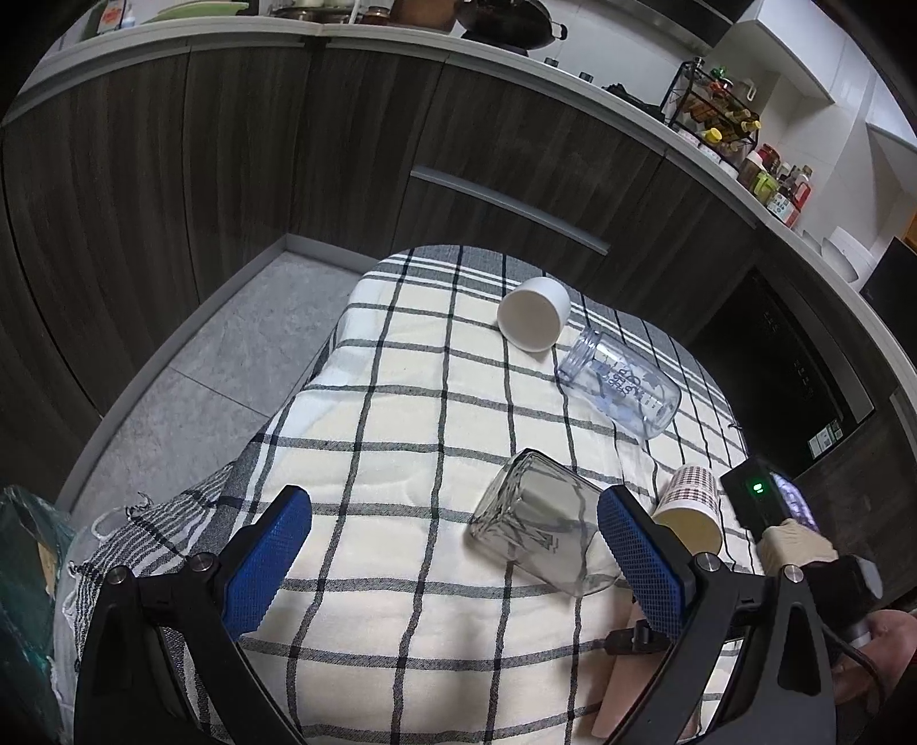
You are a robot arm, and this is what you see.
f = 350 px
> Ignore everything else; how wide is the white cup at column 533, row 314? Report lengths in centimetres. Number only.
6.6
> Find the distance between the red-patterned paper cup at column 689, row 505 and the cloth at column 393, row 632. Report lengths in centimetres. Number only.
23.3
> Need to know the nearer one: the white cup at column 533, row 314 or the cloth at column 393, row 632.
cloth
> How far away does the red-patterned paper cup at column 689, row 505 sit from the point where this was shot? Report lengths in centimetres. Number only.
22.2
